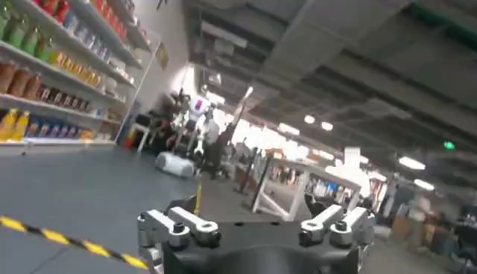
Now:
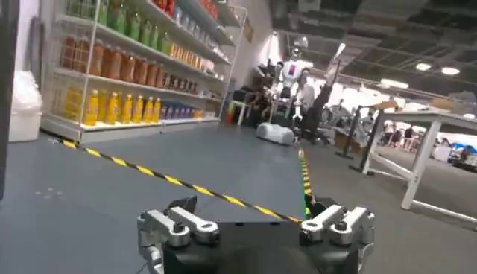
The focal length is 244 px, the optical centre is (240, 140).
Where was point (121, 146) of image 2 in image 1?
out of view
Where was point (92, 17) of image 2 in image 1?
out of view
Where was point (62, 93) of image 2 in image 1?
out of view
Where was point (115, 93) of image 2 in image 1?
out of view
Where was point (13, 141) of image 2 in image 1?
out of view
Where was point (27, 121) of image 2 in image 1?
out of view
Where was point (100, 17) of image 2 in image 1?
out of view
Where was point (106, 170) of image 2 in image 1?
out of view
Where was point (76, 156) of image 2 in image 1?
out of view
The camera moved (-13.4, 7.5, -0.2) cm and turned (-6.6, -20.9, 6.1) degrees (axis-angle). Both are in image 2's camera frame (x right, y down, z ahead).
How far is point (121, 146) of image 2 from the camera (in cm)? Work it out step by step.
In image 1: out of view, so can't triangulate
Estimated depth: about 164.3 cm
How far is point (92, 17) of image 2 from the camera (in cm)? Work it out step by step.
In image 1: out of view, so can't triangulate
Estimated depth: about 133.1 cm
